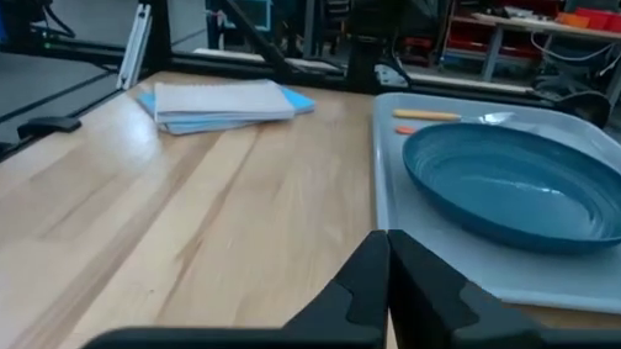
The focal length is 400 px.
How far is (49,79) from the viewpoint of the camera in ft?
9.951

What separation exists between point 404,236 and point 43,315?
25.2 cm

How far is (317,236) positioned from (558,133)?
45.6 cm

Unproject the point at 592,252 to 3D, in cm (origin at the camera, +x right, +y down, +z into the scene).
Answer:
(23.4, 6.5, 31.2)

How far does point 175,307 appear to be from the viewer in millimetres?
266

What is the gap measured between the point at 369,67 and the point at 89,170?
0.447m

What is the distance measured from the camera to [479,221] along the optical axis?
1.073 feet

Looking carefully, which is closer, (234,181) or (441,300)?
(441,300)

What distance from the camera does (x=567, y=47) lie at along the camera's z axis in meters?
3.280

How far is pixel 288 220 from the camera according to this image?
35.4 centimetres

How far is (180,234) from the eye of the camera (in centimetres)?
32.9

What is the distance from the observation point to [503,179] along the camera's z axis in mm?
448

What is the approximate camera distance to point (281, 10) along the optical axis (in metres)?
2.444

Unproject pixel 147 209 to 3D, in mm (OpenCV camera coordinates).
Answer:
(-139, 30, 357)

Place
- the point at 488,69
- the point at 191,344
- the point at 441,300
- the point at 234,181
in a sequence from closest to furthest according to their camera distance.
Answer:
the point at 191,344 < the point at 441,300 < the point at 234,181 < the point at 488,69

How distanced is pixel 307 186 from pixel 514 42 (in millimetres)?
4115

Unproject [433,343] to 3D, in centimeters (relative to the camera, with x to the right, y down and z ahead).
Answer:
(2.0, 2.8, 6.4)

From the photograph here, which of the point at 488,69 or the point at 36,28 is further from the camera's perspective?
the point at 488,69

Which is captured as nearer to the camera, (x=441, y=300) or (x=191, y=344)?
(x=191, y=344)

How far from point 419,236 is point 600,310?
0.463 feet

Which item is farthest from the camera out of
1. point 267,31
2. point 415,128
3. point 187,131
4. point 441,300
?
point 267,31

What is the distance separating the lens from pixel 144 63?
2.227 feet

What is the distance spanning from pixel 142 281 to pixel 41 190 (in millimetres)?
161
